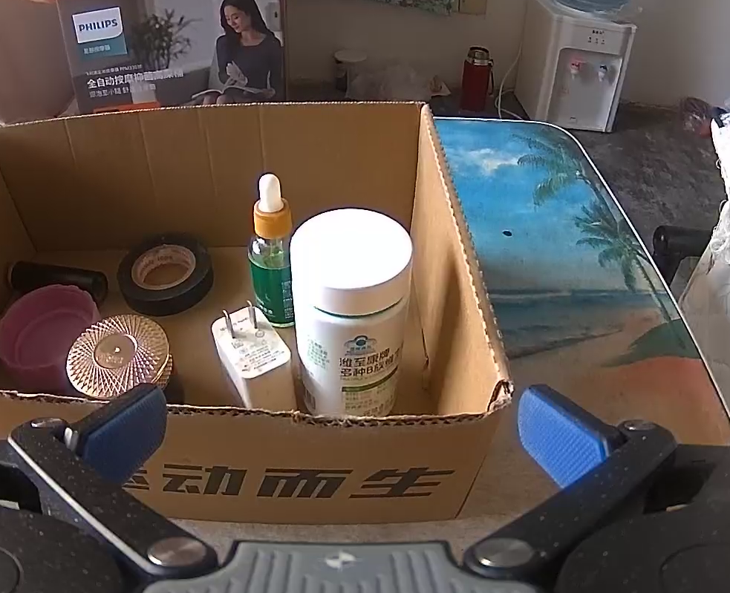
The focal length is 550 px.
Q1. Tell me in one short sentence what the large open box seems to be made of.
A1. It seems to be made of brown corrugated cardboard.

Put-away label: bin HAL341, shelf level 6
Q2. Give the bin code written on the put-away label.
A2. Bin HAL341

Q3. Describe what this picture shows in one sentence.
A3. A gripper with blue pads is in front of an open box holding a white supplement bottle, a green dropper bottle, a white plug adapter, a roll of black tape and a few other small items, on a table with a beach scene.

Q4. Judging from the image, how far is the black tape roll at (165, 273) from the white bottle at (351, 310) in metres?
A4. 0.203 m

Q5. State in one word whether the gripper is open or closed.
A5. Open

